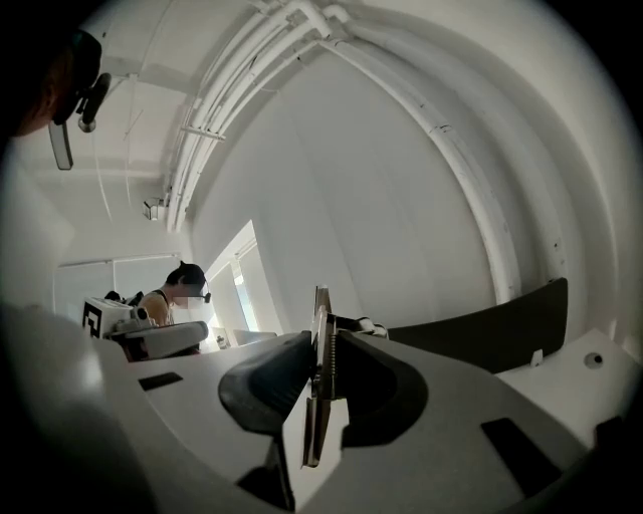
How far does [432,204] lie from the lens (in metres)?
0.456

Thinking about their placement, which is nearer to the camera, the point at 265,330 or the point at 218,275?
the point at 265,330

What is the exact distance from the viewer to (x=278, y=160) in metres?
0.862

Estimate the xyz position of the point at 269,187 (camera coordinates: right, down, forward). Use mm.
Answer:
(-354, -464, 916)

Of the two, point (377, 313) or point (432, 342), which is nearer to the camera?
point (432, 342)

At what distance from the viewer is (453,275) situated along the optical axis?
43.0 cm

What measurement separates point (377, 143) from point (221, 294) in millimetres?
2319

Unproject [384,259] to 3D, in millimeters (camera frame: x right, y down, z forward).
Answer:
(237, 7, 569)

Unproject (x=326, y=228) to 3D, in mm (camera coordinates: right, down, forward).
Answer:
(12, -138, 704)

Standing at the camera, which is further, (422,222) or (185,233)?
(185,233)

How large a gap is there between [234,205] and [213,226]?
1.936 ft

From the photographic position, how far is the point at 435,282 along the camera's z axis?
0.467 m

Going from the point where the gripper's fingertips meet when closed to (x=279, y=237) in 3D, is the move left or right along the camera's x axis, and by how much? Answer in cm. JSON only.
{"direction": "left", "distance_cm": 25.3}

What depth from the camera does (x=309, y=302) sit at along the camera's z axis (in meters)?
0.776

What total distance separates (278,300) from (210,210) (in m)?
1.557

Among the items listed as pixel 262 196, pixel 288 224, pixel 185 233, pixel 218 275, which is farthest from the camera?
pixel 185 233

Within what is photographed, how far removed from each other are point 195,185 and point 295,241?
1.822 meters

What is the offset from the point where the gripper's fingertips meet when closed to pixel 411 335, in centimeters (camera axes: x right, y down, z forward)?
(27.9, 19.0, 29.5)

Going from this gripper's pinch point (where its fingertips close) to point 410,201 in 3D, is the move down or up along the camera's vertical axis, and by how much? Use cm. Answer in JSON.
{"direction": "up", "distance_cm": 26.2}

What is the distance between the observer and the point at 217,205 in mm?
1443

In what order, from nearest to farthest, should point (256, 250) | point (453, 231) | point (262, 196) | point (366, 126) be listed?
point (453, 231) → point (366, 126) → point (262, 196) → point (256, 250)

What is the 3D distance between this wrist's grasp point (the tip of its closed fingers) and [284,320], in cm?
89.6

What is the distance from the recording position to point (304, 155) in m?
0.747

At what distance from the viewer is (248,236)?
1.242 m

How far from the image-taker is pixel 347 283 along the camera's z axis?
65.9 centimetres

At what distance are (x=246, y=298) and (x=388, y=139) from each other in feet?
5.564

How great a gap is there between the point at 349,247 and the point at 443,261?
0.370 m
